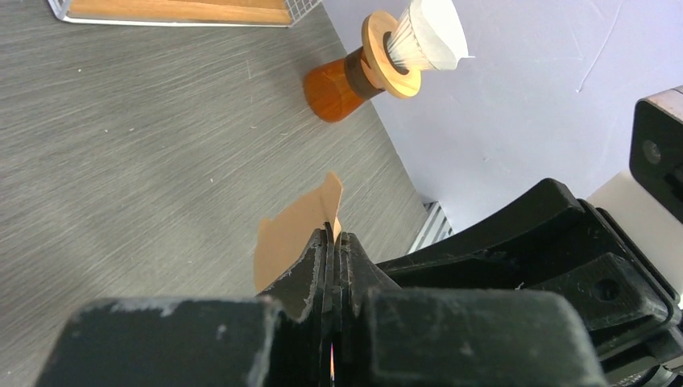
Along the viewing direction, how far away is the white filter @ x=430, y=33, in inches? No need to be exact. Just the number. 15
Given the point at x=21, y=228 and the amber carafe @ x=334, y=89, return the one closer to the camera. point at x=21, y=228
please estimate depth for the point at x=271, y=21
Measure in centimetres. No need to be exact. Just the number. 49
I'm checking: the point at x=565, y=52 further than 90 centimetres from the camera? nope
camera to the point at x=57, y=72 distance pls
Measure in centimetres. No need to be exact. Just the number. 30
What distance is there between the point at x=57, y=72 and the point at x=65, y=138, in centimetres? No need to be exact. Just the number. 6
